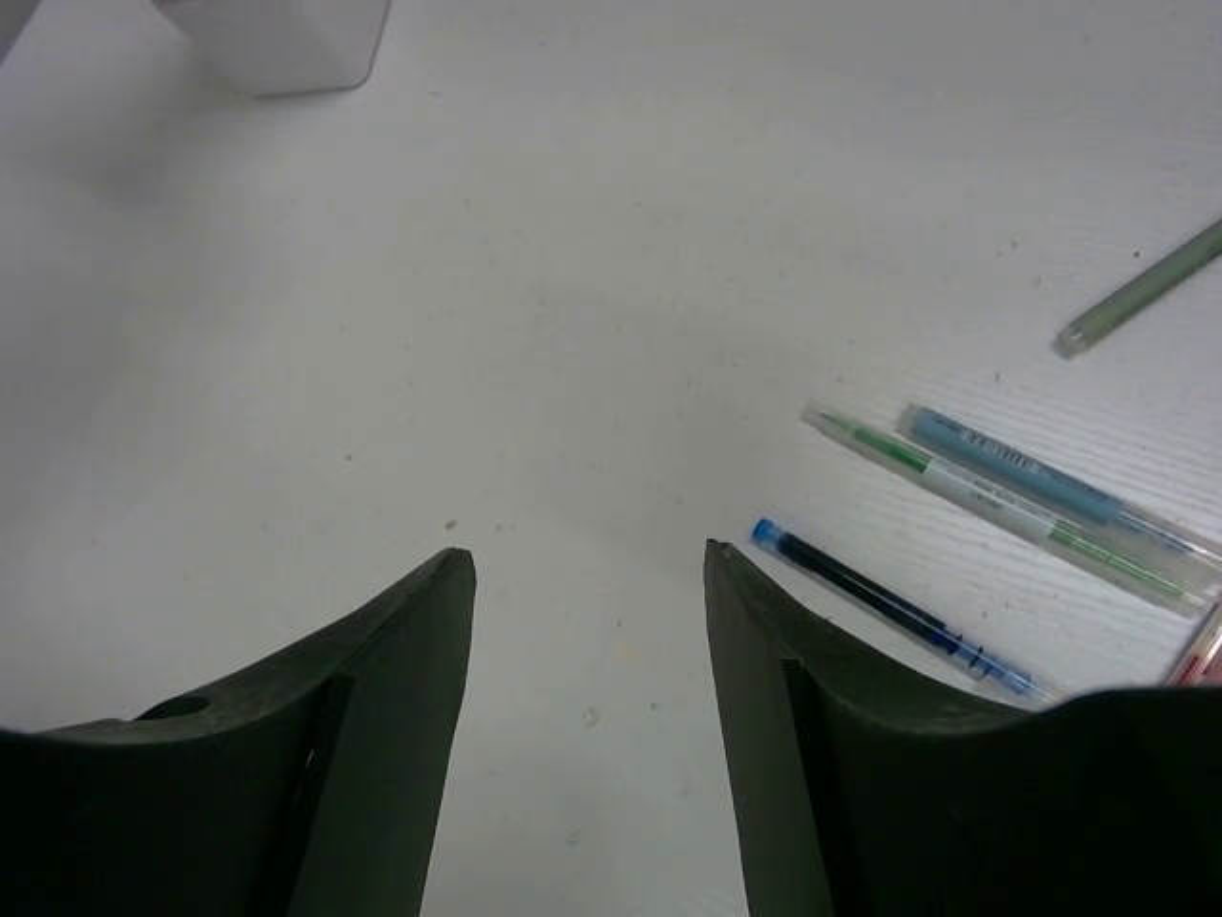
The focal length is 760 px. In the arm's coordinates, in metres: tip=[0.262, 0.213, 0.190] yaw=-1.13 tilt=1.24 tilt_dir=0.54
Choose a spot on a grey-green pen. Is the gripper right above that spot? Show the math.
Grey-green pen: at (1100, 319)
Where the gripper would land: (724, 648)
Offset right in the picture ≈ 0.153 m
Offset up in the picture ≈ 0.114 m
Picture right, in the arm's axes = (cos(yaw), sin(yaw)) = (cos(-1.13), sin(-1.13)) = (0.427, -0.904)
Picture up, in the arm's axes = (-sin(yaw), cos(yaw)) = (0.904, 0.427)
Move = offset right × picture right + offset up × picture up = 0.153 × (0.427, -0.904) + 0.114 × (0.904, 0.427) = (0.168, -0.090) m
New position = tip + move = (0.262, 0.213) + (0.168, -0.090) = (0.430, 0.123) m
Distance to move = √(0.168² + (-0.090)²) = 0.191 m
Lined up (within 0.02 m)? 0.191 ≥ 0.02, so no
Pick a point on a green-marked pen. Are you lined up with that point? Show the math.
Green-marked pen: at (940, 476)
Where the gripper would land: (724, 648)
Offset right in the picture ≈ 0.088 m
Offset up in the picture ≈ 0.059 m
Picture right, in the arm's axes = (cos(yaw), sin(yaw)) = (cos(-1.13), sin(-1.13)) = (0.427, -0.904)
Picture up, in the arm's axes = (-sin(yaw), cos(yaw)) = (0.904, 0.427)
Move = offset right × picture right + offset up × picture up = 0.088 × (0.427, -0.904) + 0.059 × (0.904, 0.427) = (0.091, -0.054) m
New position = tip + move = (0.262, 0.213) + (0.091, -0.054) = (0.353, 0.159) m
Distance to move = √(0.091² + (-0.054)²) = 0.106 m
Lined up (within 0.02 m)? 0.106 ≥ 0.02, so no
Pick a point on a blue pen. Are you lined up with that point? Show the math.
Blue pen: at (982, 663)
Where the gripper would land: (724, 648)
Offset right in the picture ≈ 0.093 m
Offset up in the picture ≈ -0.010 m
Picture right, in the arm's axes = (cos(yaw), sin(yaw)) = (cos(-1.13), sin(-1.13)) = (0.427, -0.904)
Picture up, in the arm's axes = (-sin(yaw), cos(yaw)) = (0.904, 0.427)
Move = offset right × picture right + offset up × picture up = 0.093 × (0.427, -0.904) + (-0.010) × (0.904, 0.427) = (0.031, -0.088) m
New position = tip + move = (0.262, 0.213) + (0.031, -0.088) = (0.293, 0.125) m
Distance to move = √(0.031² + (-0.088)²) = 0.093 m
Lined up (within 0.02 m)? 0.093 ≥ 0.02, so no
